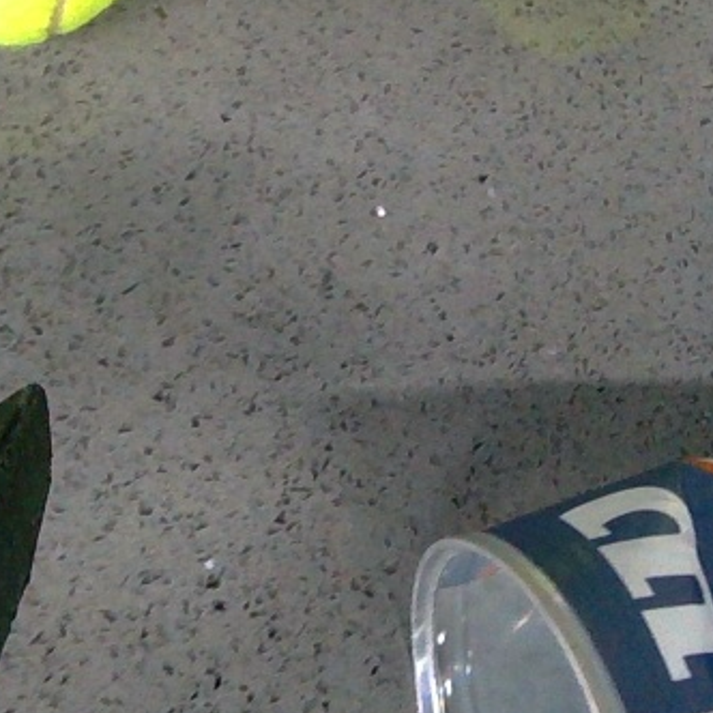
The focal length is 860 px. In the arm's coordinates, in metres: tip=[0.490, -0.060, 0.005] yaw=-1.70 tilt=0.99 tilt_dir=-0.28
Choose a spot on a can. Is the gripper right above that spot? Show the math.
Can: pixel (623, 617)
Going straight down, the gripper lands at: (248, 528)
Gap right in the picture ≈ 0.054 m
Gap up in the picture ≈ -0.018 m
Picture right, in the arm's axes = (cos(yaw), sin(yaw)) = (cos(-1.70), sin(-1.70)) = (-0.129, -0.992)
Picture up, in the arm's axes = (-sin(yaw), cos(yaw)) = (0.992, -0.129)
Move = gap right × picture right + gap up × picture up = 0.054 × (-0.129, -0.992) + (-0.018) × (0.992, -0.129) = (-0.025, -0.051) m
Goal = tip + move = (0.490, -0.060) + (-0.025, -0.051) = (0.465, -0.111) m
Length of the move = √((-0.025)² + (-0.051)²) = 0.057 m
Lined up (within 0.02 m)? 0.057 ≥ 0.02, so no
